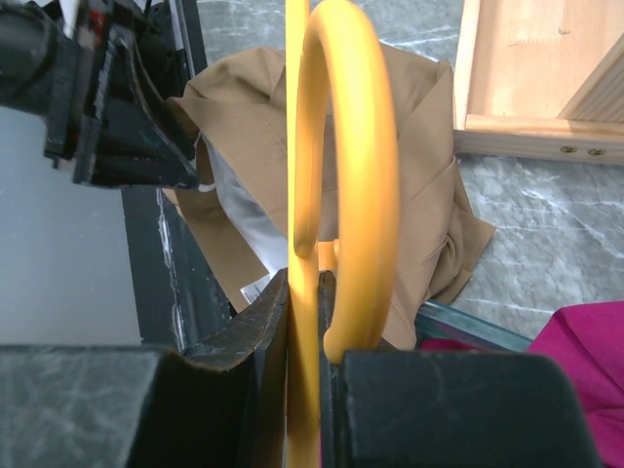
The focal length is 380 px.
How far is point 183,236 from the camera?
0.455 meters

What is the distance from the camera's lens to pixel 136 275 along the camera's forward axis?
46.0 centimetres

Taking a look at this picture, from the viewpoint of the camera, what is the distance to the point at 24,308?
1.619 feet

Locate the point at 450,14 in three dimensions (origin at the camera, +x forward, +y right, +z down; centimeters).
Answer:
(42.9, 14.9, -24.6)

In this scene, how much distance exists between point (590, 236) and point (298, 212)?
0.345 m

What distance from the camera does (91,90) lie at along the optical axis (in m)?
0.222

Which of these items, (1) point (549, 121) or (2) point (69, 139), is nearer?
(2) point (69, 139)

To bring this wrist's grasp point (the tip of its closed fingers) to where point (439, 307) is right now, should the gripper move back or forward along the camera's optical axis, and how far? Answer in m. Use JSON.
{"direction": "forward", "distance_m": 0.143}

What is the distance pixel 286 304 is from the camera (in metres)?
0.109

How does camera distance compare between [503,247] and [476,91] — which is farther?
[476,91]

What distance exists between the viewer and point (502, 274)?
0.362 meters

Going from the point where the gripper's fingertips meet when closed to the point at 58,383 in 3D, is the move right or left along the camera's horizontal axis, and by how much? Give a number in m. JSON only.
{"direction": "left", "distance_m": 0.017}

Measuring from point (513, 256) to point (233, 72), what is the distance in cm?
33.0

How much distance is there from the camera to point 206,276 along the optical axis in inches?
17.21

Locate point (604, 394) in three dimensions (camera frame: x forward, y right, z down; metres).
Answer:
(0.252, 0.190, 0.108)

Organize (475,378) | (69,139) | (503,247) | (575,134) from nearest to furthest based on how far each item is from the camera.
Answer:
(475,378) < (69,139) < (575,134) < (503,247)

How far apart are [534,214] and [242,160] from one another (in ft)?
0.923

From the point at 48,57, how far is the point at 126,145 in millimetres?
62

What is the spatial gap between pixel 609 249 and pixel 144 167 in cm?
39.8

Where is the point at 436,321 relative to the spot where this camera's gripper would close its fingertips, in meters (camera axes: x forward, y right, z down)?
(0.143, 0.095, 0.050)

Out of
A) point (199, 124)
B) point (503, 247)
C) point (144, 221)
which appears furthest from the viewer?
point (144, 221)

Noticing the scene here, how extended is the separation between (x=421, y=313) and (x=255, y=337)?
235 millimetres

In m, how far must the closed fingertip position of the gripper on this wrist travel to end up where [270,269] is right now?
0.203

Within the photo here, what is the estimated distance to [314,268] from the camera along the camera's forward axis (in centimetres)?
12.6

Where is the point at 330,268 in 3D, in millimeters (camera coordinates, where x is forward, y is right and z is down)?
(136, 4, 13)

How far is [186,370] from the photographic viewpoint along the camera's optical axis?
0.113 ft

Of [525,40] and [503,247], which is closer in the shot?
[503,247]
